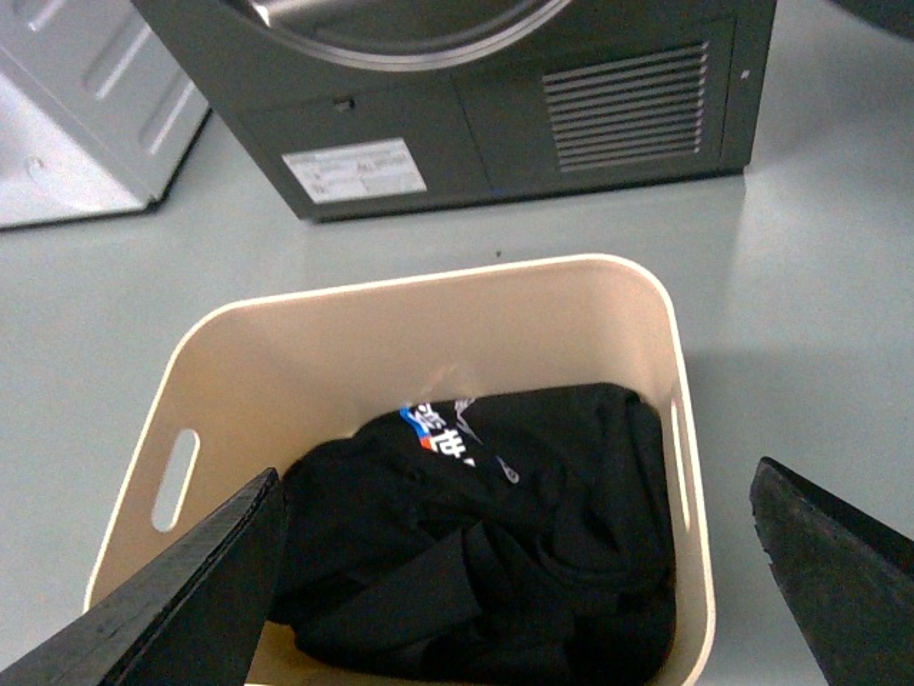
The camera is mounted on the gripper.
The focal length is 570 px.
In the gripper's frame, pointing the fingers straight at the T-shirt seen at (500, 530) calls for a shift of 2.5 cm right and 27.5 cm down.
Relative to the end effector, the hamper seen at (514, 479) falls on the right.
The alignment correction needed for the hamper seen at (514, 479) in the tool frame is 3.9 cm right and 26.2 cm down.
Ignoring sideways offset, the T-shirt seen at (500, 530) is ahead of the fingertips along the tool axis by 23.8 cm.
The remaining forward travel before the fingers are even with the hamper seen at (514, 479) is 28.2 cm.
